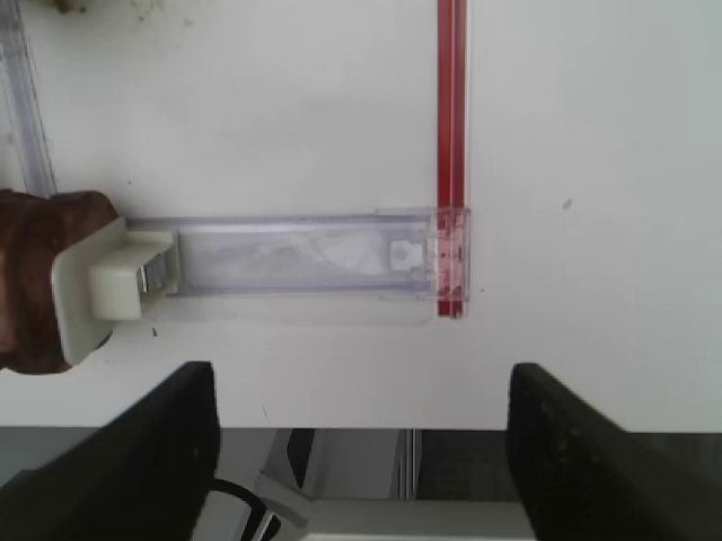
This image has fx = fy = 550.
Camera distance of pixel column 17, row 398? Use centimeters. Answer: 25.9 centimeters
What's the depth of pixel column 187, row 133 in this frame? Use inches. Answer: 8.4 inches
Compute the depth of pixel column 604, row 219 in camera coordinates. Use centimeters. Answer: 21.4 centimeters
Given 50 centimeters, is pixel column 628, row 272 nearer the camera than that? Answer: yes
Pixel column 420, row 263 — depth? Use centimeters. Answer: 22.4 centimeters
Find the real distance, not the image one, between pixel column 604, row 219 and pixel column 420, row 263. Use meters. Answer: 0.073 meters
